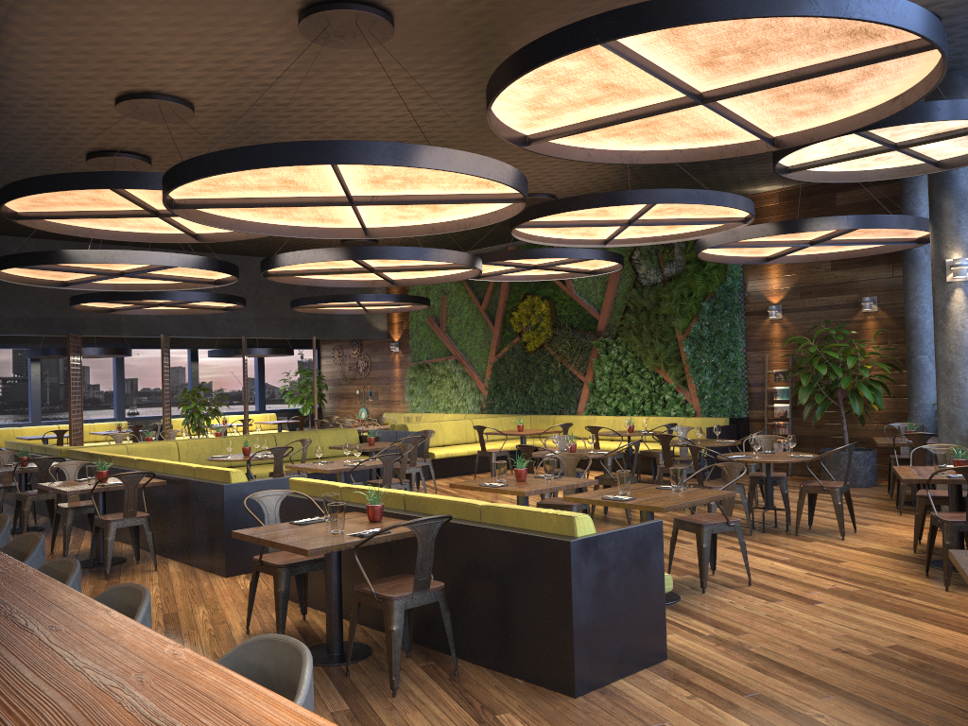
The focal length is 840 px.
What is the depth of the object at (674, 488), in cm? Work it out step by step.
Edges: (655, 486), (688, 489)
Real span ≈ 25.4 cm
Apparent span = √((688 - 655)² + (489 - 486)²) = 33 px
Distance = focal length × real span / apparent span = 840 × 25.4 / 33 = 646.5 cm
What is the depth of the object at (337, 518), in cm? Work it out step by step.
Edges: (336, 501), (336, 534)
Real span ≈ 19.4 cm
Apparent span = 534 - 501 = 33 px
Distance = focal length × real span / apparent span = 840 × 19.4 / 33 = 493.8 cm
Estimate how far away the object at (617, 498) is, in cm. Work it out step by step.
Edges: (601, 496), (635, 499)
Real span ≈ 24.2 cm
Apparent span = √((635 - 601)² + (499 - 496)²) = 34 px
Distance = focal length × real span / apparent span = 840 × 24.2 / 34 = 597.9 cm
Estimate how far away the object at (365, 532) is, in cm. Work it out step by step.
Edges: (349, 535), (382, 529)
Real span ≈ 19.4 cm
Apparent span = √((382 - 349)² + (535 - 529)²) = 34 px
Distance = focal length × real span / apparent span = 840 × 19.4 / 34 = 479.3 cm
